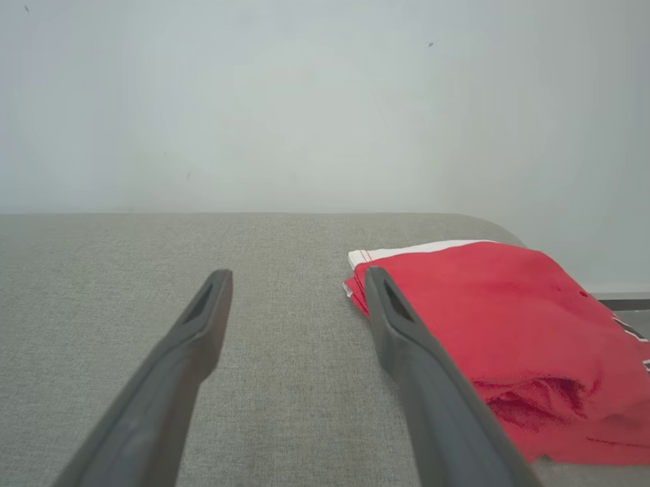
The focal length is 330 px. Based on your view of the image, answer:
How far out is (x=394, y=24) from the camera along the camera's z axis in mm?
498

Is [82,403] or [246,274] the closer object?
[82,403]

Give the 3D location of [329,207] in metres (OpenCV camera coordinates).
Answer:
(0.009, -0.068, 0.636)

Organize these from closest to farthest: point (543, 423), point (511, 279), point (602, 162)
point (543, 423), point (511, 279), point (602, 162)

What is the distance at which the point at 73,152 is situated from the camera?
552 mm

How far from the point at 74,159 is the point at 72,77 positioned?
134 mm

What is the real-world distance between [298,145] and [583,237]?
0.626 metres

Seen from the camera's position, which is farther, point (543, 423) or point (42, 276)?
point (42, 276)

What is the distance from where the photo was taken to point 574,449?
0.197m

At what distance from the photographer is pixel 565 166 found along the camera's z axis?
2.049 feet

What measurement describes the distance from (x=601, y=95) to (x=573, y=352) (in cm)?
57.4

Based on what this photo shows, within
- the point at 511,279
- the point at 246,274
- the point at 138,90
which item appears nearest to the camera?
the point at 511,279

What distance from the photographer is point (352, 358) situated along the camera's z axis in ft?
0.823

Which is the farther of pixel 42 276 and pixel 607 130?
pixel 607 130

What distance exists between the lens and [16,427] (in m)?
0.185

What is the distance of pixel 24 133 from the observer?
0.530m

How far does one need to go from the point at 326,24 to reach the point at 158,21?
24.0cm

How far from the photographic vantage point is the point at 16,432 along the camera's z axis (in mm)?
182

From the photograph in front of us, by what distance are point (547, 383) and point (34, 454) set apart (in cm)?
30.7

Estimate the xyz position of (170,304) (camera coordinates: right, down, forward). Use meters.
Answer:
(-0.135, 0.054, 0.281)

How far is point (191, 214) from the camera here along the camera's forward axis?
44.4cm

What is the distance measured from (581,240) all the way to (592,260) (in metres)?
0.074

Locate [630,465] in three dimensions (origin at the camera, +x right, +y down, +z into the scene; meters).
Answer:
(0.205, 0.148, 0.204)
